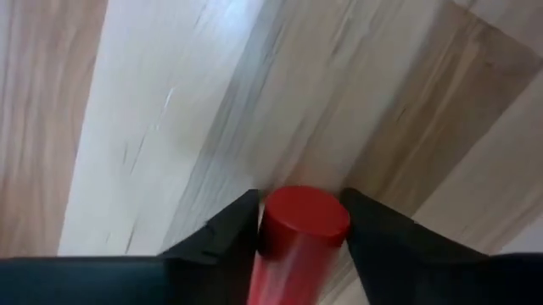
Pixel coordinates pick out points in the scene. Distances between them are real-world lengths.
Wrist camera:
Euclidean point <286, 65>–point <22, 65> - 91 mm.
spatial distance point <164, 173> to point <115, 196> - 26 mm.
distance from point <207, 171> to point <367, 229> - 63 mm.
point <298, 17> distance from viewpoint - 84 mm.
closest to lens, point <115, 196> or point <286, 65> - Point <286, 65>.
